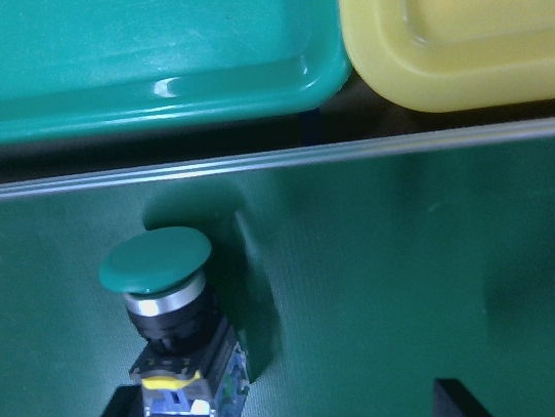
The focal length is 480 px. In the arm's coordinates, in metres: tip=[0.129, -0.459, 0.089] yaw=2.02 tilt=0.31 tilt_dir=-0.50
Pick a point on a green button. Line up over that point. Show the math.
Green button: pixel (148, 264)
Where the gripper would land: (296, 354)
Error right in the image ≈ -0.047 m
Error up in the image ≈ 0.040 m
Image right, in the arm's axes = (cos(yaw), sin(yaw)) = (cos(2.02), sin(2.02)) = (-0.434, 0.901)
Image up, in the arm's axes = (-sin(yaw), cos(yaw)) = (-0.901, -0.434)
Move = error right * image right + error up * image up = -0.047 * (-0.434, 0.901) + 0.040 * (-0.901, -0.434) = (-0.016, -0.060) m
Target = tip + move = (0.129, -0.459) + (-0.016, -0.060) = (0.113, -0.519) m
Length of the move = sqrt((-0.016)^2 + (-0.060)^2) = 0.062 m
Lined up before moving (within 0.02 m)? 0.062 >= 0.02, so no
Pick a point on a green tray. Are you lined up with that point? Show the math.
Green tray: pixel (30, 57)
Where the gripper would land: (296, 354)
Error right in the image ≈ -0.148 m
Error up in the image ≈ 0.114 m
Image right, in the arm's axes = (cos(yaw), sin(yaw)) = (cos(2.02), sin(2.02)) = (-0.434, 0.901)
Image up, in the arm's axes = (-sin(yaw), cos(yaw)) = (-0.901, -0.434)
Move = error right * image right + error up * image up = -0.148 * (-0.434, 0.901) + 0.114 * (-0.901, -0.434) = (-0.038, -0.183) m
Target = tip + move = (0.129, -0.459) + (-0.038, -0.183) = (0.091, -0.642) m
Length of the move = sqrt((-0.038)^2 + (-0.183)^2) = 0.187 m
Lined up (within 0.02 m)? 0.187 >= 0.02, so no
